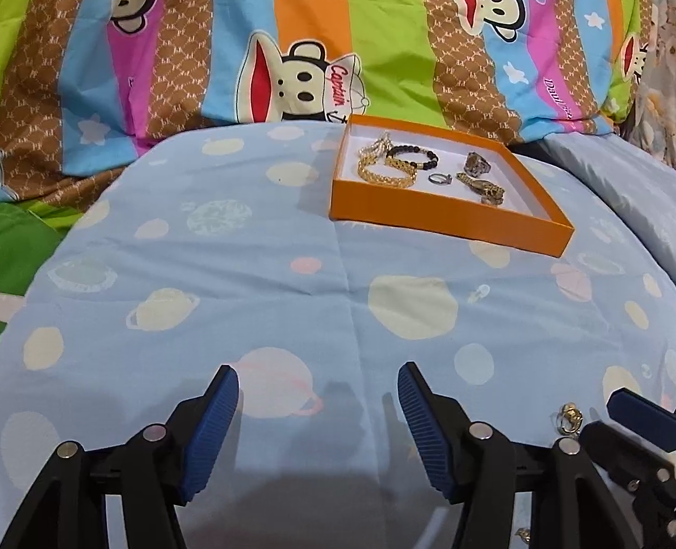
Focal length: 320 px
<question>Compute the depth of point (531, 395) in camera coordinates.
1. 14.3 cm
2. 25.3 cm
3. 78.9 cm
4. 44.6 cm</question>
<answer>1</answer>
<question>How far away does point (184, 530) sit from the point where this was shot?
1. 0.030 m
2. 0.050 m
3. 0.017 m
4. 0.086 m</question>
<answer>4</answer>
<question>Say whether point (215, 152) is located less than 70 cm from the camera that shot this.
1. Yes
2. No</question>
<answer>1</answer>
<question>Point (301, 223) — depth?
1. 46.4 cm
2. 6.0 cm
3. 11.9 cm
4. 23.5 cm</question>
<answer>4</answer>
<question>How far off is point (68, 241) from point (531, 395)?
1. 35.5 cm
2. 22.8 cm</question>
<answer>1</answer>
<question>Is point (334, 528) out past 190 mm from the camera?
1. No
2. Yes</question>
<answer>1</answer>
